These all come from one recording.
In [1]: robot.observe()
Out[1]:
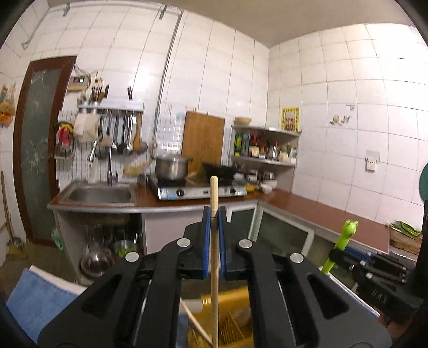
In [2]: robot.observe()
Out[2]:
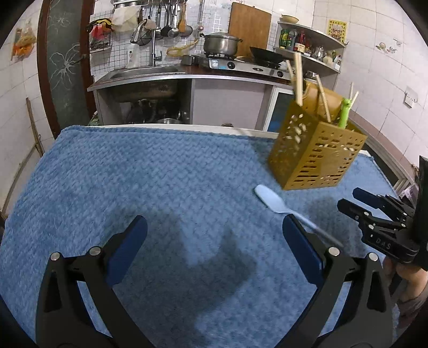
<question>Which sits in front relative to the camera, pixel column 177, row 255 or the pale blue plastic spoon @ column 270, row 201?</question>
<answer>Pixel column 177, row 255</answer>
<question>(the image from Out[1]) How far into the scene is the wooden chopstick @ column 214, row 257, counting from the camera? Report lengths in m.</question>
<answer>Around 0.11 m</answer>
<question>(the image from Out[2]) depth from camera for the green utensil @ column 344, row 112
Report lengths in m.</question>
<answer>Around 0.23 m</answer>
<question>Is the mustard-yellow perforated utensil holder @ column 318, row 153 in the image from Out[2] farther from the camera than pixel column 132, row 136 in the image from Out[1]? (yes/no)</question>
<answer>No</answer>
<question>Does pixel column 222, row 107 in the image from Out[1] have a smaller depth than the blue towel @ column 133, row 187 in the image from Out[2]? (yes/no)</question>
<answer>No</answer>
